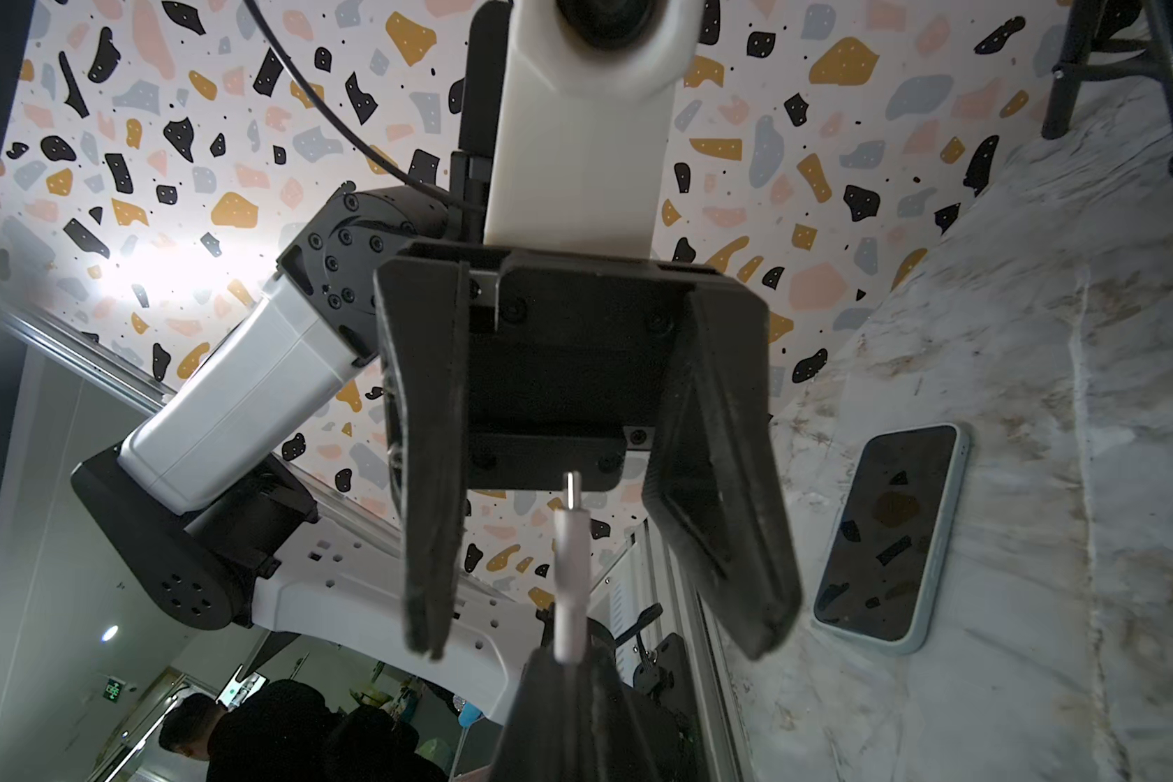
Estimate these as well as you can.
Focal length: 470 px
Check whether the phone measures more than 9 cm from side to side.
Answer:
no
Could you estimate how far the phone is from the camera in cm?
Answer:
30.3 cm
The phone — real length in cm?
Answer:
14.9 cm
